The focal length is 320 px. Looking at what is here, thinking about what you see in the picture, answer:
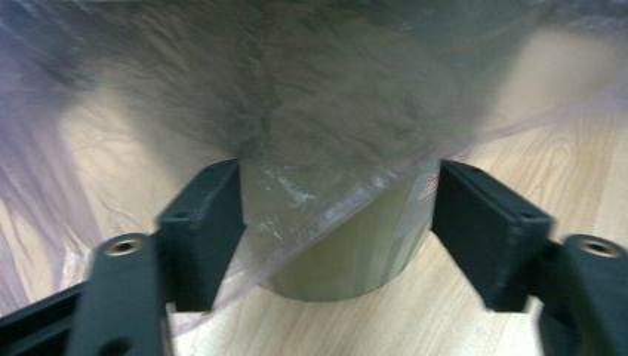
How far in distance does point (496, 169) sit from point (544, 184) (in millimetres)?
36

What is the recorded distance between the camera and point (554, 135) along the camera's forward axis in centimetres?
29.2

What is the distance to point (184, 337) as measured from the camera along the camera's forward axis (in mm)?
199

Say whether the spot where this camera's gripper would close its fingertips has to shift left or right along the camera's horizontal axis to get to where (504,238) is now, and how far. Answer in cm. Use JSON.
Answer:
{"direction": "right", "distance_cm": 3.3}

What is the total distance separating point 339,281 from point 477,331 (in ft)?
0.287

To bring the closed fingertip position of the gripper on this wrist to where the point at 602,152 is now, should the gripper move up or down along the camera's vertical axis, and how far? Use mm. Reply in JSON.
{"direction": "up", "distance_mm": 30}

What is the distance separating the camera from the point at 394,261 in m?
0.188

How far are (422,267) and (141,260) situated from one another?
0.193m

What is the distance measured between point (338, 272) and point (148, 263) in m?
0.125

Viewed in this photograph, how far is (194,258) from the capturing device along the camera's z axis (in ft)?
0.232

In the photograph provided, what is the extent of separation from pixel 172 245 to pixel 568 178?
0.993 ft

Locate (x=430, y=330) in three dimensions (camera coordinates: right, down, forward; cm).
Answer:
(6.9, 9.0, 19.1)

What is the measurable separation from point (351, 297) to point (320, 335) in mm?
30

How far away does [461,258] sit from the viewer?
0.286 ft

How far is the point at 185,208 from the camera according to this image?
0.075 m

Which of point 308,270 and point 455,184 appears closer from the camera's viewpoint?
point 455,184

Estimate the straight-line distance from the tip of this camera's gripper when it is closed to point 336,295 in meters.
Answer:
0.108

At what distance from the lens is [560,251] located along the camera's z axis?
6.5 centimetres

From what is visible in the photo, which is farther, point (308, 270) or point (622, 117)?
point (622, 117)

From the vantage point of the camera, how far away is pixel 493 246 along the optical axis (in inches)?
2.92

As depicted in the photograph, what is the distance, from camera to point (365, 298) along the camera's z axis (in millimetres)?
206

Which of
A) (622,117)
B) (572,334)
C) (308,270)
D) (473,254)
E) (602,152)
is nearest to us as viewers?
(572,334)

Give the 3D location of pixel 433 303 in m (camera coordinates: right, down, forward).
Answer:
(0.075, 0.078, 0.201)

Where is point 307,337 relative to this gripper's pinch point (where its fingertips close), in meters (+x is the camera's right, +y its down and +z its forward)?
(-0.014, 0.089, 0.080)

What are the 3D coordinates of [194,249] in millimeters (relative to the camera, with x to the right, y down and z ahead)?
(-26, 16, 70)

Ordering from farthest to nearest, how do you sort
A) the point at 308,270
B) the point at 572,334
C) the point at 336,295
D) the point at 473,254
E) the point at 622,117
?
the point at 622,117, the point at 336,295, the point at 308,270, the point at 473,254, the point at 572,334

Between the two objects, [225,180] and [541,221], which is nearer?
[541,221]
